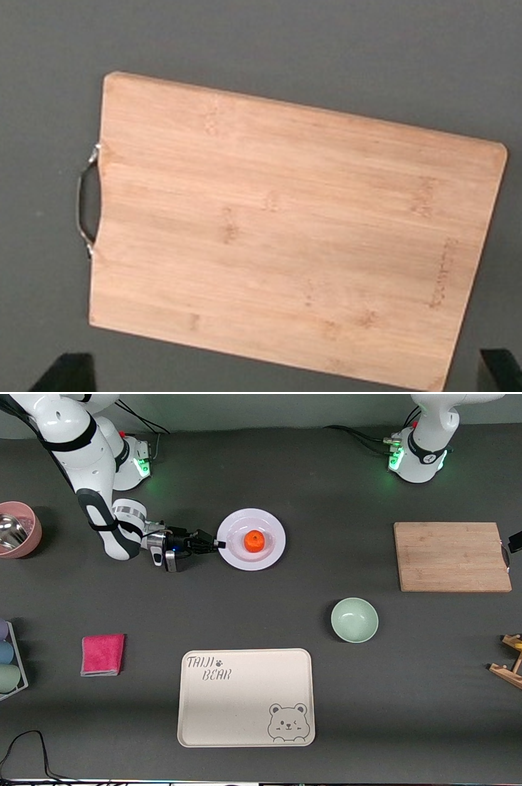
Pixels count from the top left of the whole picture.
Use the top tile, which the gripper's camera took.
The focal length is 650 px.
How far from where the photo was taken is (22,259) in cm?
62.6

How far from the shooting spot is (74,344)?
2.134ft

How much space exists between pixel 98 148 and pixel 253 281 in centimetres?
17.5

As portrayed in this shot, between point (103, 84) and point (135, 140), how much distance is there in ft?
0.170

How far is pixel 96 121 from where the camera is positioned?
0.565m

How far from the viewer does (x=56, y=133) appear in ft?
1.887

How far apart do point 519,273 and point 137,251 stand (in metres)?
0.334

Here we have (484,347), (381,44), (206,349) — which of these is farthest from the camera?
(206,349)

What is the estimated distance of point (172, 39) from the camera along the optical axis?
529 mm

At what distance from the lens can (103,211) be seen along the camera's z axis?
583 millimetres

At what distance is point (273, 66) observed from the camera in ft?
1.712

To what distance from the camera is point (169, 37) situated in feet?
1.734

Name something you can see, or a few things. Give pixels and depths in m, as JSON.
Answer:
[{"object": "board", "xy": [288, 231], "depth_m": 0.559}]

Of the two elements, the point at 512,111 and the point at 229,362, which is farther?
the point at 229,362

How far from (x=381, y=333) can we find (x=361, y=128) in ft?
0.623

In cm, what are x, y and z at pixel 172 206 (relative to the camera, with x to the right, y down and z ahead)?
(-7.4, 0.8, 57.0)

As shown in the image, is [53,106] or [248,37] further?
[53,106]

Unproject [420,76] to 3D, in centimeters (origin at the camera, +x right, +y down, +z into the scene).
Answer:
(12.7, -9.5, 50.5)
